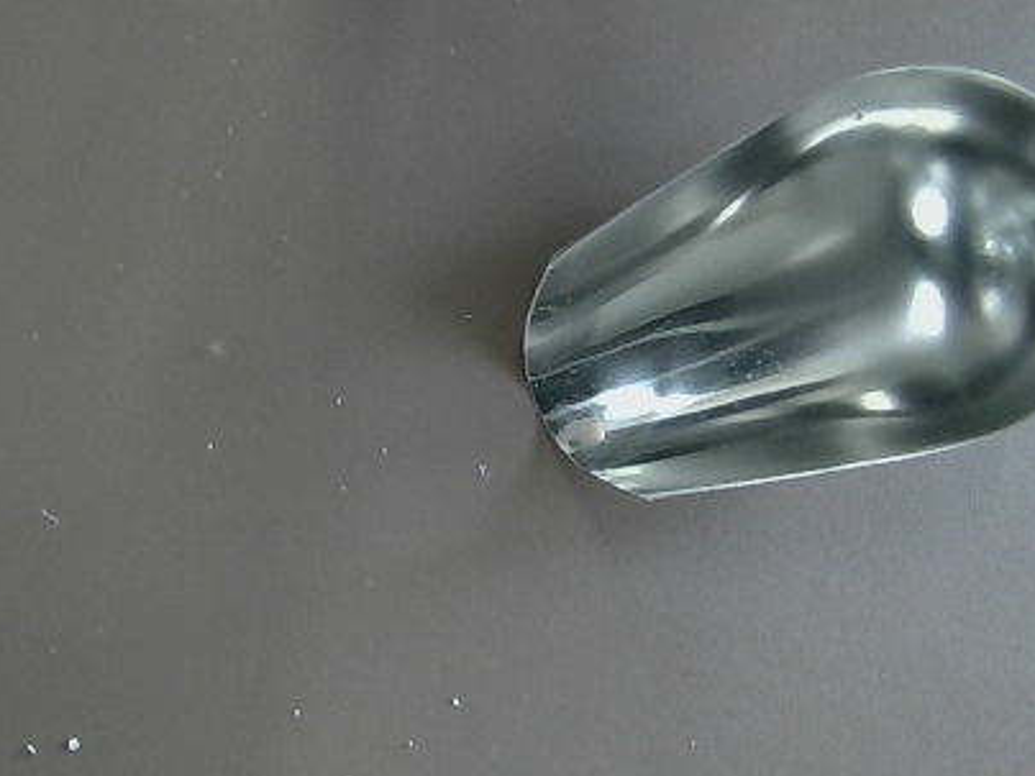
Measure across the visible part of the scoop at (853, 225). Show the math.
True span ≈ 9.7 cm
Edges: (830, 90), (893, 459)
Span in pixels = √((893 − 830)² + (459 − 90)²) = 374 px
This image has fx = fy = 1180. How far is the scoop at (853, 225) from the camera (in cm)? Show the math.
Distance = focal length × true span ÷ span in pixels = 1180 × 9.7 ÷ 374 = 30.6 cm
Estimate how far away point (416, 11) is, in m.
0.344
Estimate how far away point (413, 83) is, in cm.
34.1
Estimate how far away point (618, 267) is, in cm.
32.1
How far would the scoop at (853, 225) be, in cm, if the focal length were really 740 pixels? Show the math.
Distance = focal length × true span ÷ span in pixels = 740 × 9.7 ÷ 374 = 19.2 cm
